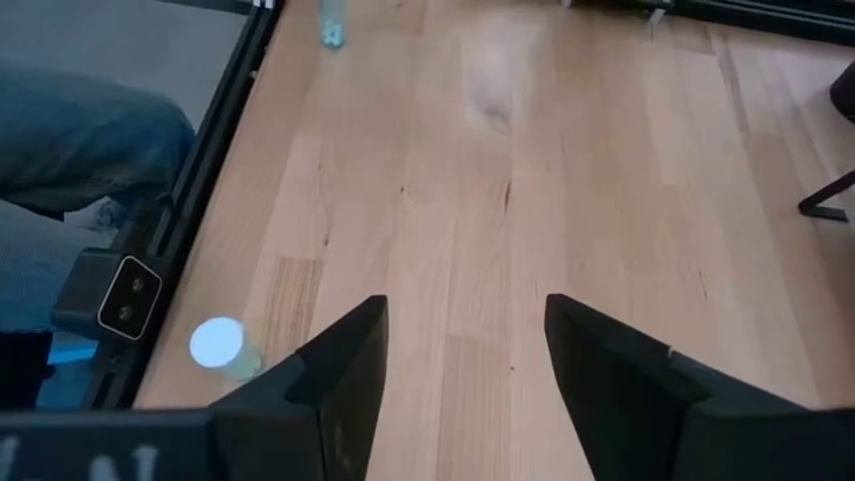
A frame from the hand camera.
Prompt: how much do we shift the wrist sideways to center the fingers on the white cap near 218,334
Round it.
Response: Left by 12 cm.

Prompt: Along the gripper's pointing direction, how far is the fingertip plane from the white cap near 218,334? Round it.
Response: 10 cm.

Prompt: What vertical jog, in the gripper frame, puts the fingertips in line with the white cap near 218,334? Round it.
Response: Down by 8 cm.

